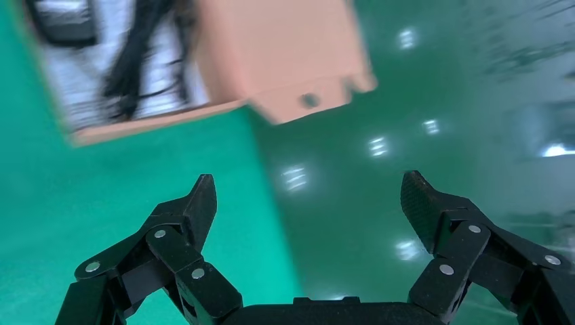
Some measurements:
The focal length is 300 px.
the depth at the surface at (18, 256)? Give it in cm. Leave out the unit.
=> 27.4
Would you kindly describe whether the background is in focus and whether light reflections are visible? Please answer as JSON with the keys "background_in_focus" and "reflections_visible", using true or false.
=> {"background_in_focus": false, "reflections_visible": true}
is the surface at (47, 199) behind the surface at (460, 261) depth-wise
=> Yep.
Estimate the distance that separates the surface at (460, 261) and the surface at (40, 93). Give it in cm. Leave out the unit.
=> 38.3
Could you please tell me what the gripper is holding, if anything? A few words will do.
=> Nothing; it is empty.
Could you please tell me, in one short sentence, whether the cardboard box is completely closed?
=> No, the cardboard box is open.
